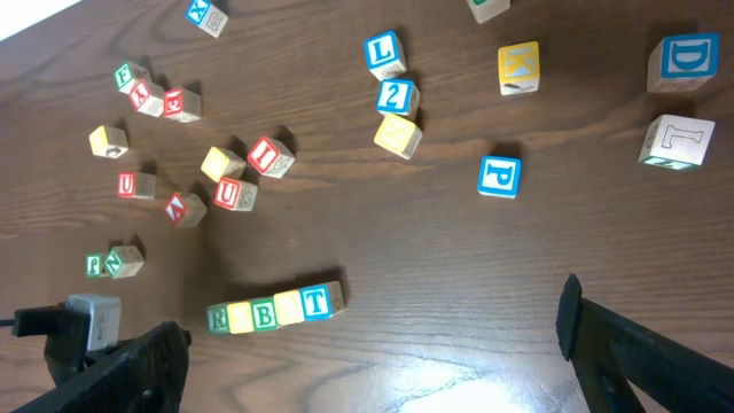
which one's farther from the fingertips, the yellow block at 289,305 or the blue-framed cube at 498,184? yellow block
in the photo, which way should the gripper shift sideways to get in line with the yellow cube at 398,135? right
